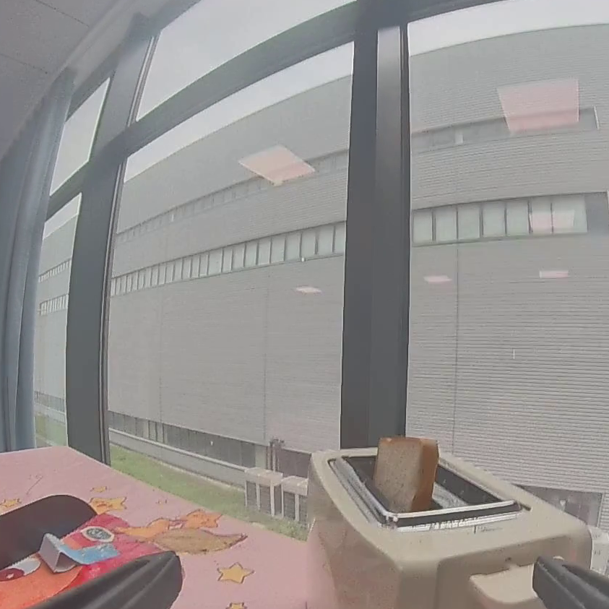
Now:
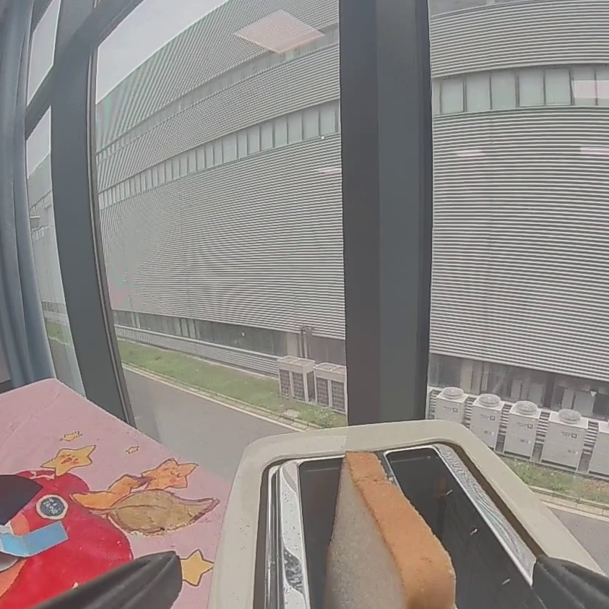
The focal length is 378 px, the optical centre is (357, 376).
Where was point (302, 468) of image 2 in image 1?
[349, 461]
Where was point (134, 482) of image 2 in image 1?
[170, 523]
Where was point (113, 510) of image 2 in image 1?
[157, 539]
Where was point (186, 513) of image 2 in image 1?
[221, 542]
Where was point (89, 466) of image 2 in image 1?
[124, 510]
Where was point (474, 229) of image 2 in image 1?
[441, 348]
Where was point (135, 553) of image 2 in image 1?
[183, 565]
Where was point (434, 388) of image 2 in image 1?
hidden
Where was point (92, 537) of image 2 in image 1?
[142, 555]
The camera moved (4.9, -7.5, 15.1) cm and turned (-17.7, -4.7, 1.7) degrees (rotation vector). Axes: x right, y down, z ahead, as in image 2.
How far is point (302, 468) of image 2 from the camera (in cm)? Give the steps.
Same point in image 1: (349, 461)
Lens distortion: small
With the camera's turn undone = (349, 461) rotated by (17.7, 4.7, -1.7) degrees = (381, 342)
Shift in y = 342 - 468 = -126 px
Pixels from centre = 342 - 376 = -34 px
Depth = (focal length * move down - pixels from centre * move ahead) / shift = (378 * (-7.5) - (-34) * 15.1) / (-126) = (-2835 - (-513.4)) / (-126) = -2321.6 / (-126) = 18.4 cm
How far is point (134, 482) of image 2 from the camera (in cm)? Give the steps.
Same point in image 1: (170, 523)
Lens distortion: too large to triangulate
Depth ≈ 42.5 cm
